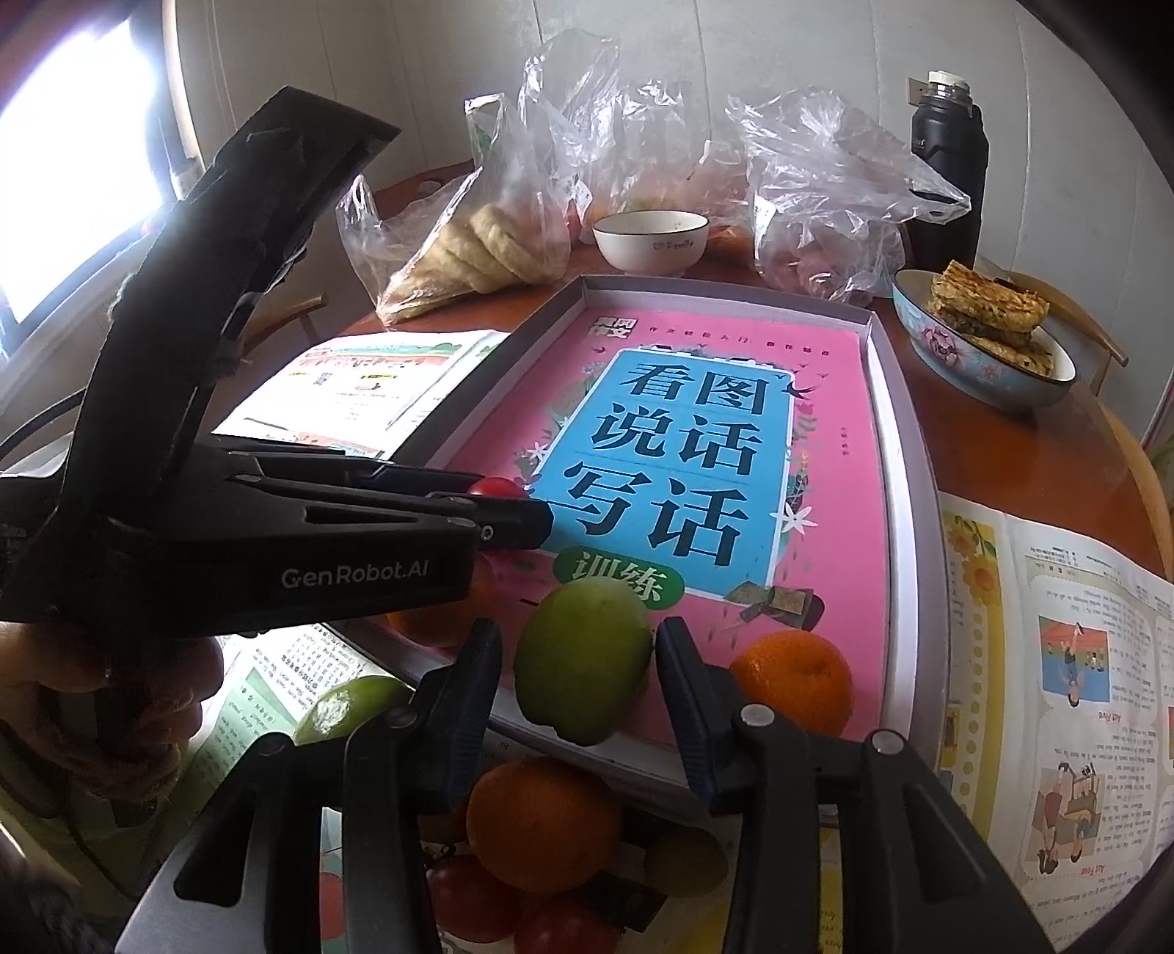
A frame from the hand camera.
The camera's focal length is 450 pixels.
From the image, the width of the green apple at x=585, y=647 is estimated at 1.4 inches.
Comparing the cherry tomato at x=475, y=892 and the newspaper at x=356, y=395, the more distant object is the newspaper.
Of the green apple at x=585, y=647 and the white bowl at x=637, y=243, the one farther from the camera is the white bowl.
